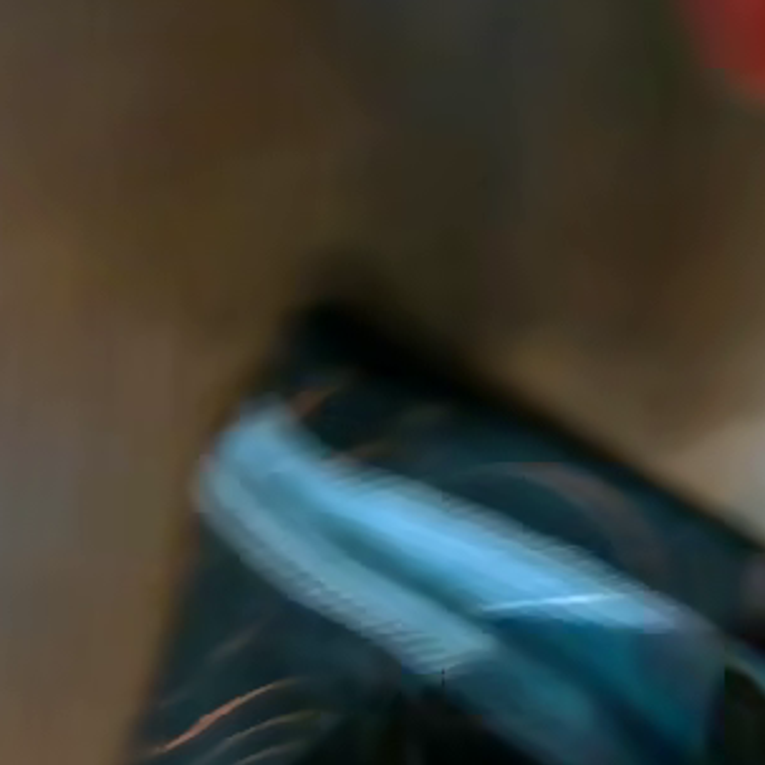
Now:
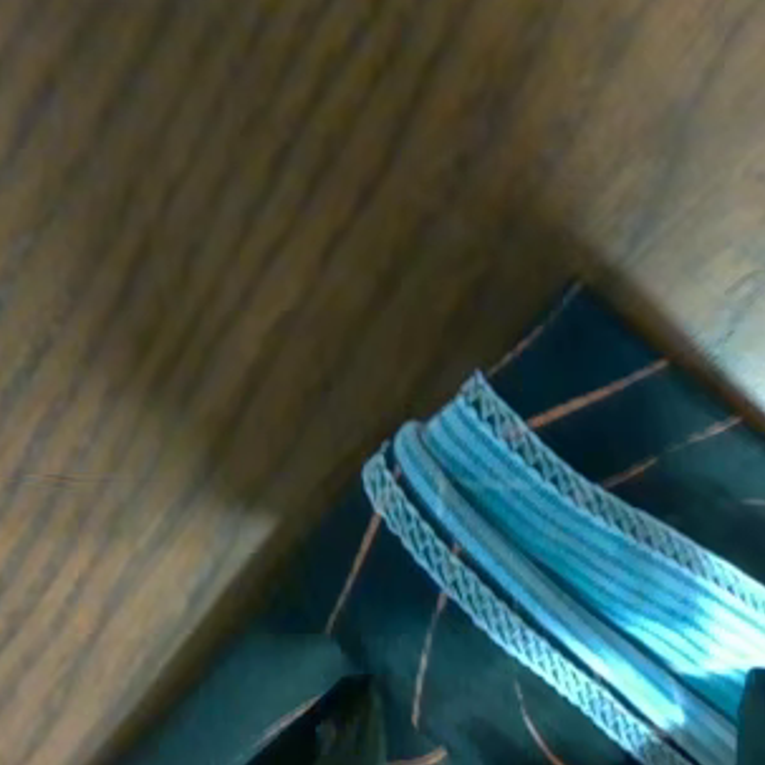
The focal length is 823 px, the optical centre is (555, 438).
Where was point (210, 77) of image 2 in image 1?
[90, 191]
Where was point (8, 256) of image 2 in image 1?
[25, 330]
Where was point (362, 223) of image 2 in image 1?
[204, 275]
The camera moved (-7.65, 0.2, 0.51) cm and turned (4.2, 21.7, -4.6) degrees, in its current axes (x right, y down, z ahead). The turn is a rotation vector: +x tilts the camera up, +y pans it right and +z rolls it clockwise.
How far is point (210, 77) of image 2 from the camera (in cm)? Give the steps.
In image 1: (90, 191)
Lens distortion: small
Without the rotation = (90, 191) rotated by (-4.2, -21.7, 4.6) degrees = (-412, 114)
Disparity in x = -412 - 210 = -622 px
Pixels from centre = -412 - 555 = -967 px
Depth = (focal length * move right - pixels from centre * move ahead) / disparity = (823 * (-7.65) - (-967) * 0.51) / (-622) = (-6295.95 - (-493.17)) / (-622) = -5802.78 / (-622) = 9.3 cm
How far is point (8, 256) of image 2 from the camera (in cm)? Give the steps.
In image 1: (25, 330)
Lens distortion: small
Without the rotation = (25, 330) rotated by (-4.2, -21.7, 4.6) degrees = (-570, 282)
Disparity in x = -570 - 8 = -578 px
Pixels from centre = -570 - 555 = -1125 px
Depth = (focal length * move right - pixels from centre * move ahead) / disparity = (823 * (-7.65) - (-1125) * 0.51) / (-578) = (-6295.95 - (-573.75)) / (-578) = -5722.2 / (-578) = 9.9 cm
